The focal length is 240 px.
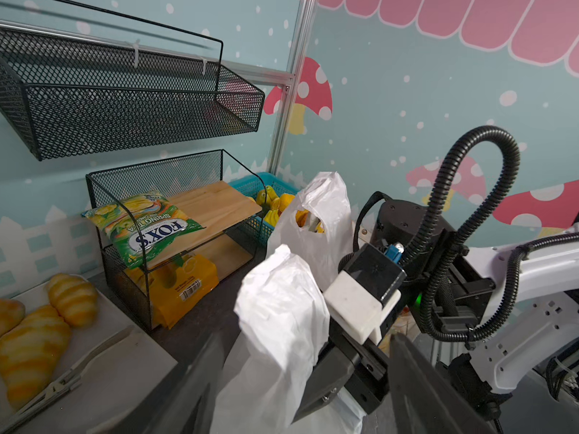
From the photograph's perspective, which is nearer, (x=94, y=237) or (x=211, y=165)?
(x=94, y=237)

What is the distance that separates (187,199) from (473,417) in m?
0.594

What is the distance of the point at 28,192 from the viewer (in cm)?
44.3

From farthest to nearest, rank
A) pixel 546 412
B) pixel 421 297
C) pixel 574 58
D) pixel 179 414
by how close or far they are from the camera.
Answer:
1. pixel 546 412
2. pixel 574 58
3. pixel 421 297
4. pixel 179 414

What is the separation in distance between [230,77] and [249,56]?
0.164 meters

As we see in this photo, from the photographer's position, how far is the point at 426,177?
2.188 feet

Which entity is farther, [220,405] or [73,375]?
[73,375]

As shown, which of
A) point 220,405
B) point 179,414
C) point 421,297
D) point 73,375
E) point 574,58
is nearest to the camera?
point 179,414

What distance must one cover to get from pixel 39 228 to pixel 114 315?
7.95 inches

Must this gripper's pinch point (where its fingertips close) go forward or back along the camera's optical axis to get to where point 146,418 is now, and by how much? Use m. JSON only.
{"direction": "back", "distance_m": 0.034}

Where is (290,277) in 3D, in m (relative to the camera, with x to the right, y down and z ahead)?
(0.001, 0.029, 0.127)

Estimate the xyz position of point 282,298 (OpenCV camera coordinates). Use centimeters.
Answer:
(-0.3, 3.8, 12.3)

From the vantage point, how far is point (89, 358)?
0.421m

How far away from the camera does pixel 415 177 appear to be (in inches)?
26.86

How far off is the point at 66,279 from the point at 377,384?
1.938 ft

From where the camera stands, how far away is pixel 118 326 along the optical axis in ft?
1.593

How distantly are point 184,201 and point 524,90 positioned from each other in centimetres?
79.3

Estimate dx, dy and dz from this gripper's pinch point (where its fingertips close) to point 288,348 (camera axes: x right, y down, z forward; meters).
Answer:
(-0.005, 0.012, 0.026)

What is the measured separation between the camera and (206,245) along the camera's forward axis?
689 millimetres

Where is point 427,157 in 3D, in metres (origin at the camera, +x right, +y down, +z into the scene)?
(0.386, -0.156, 0.649)

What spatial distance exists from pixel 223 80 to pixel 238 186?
0.339 metres

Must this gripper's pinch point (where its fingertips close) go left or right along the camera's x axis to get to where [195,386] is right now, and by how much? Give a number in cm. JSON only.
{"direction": "left", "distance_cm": 3.3}

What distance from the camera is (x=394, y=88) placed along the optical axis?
0.646 metres

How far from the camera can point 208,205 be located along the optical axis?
0.576 metres

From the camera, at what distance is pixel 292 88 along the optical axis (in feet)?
2.672

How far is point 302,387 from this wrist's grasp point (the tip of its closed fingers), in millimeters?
51
